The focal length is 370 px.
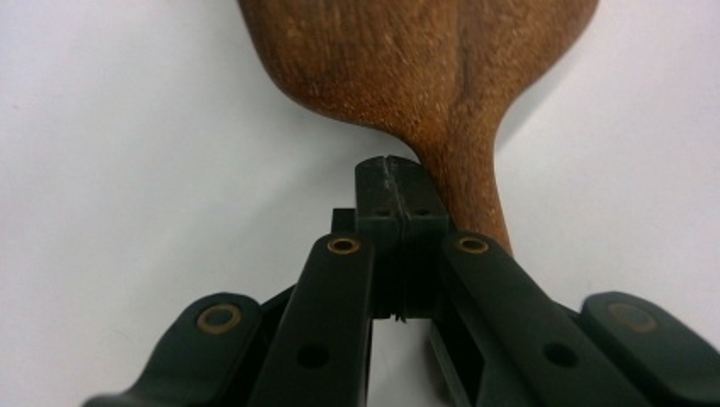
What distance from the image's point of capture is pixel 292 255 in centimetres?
12.3

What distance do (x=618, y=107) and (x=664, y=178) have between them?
0.03 meters

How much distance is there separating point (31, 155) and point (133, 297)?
56mm

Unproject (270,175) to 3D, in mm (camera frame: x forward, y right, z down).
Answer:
(119, -29, -9)

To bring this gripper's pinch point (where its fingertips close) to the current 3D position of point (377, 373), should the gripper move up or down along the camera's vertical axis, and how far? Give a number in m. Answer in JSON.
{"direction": "down", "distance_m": 0.058}

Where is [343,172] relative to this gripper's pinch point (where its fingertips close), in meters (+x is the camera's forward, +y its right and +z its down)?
(0.008, -0.015, -0.012)

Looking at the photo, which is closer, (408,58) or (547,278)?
(408,58)

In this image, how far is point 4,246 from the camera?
4.78 inches

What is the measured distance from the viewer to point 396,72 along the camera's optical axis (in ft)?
0.26

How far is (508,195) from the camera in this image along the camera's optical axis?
12.1 centimetres

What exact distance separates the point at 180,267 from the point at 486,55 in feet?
0.37

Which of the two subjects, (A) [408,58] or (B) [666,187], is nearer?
(A) [408,58]

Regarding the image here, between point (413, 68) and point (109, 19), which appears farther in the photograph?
point (109, 19)

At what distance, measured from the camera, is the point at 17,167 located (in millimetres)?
118

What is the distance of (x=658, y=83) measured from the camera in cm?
11.6

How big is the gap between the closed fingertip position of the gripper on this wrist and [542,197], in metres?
0.05

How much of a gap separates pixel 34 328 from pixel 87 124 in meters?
0.07

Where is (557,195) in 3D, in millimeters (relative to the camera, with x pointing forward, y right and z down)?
(121, 65, -3)

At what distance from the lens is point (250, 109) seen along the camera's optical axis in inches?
4.58

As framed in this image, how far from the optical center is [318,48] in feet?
0.27

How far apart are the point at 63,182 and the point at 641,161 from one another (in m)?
0.19

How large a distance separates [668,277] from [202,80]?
16.8cm

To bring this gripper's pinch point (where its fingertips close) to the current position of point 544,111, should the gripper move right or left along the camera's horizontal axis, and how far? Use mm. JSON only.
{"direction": "right", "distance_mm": 49}

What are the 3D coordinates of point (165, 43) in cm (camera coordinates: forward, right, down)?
(11.3, -6.0, -5.0)

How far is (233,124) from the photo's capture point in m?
0.12
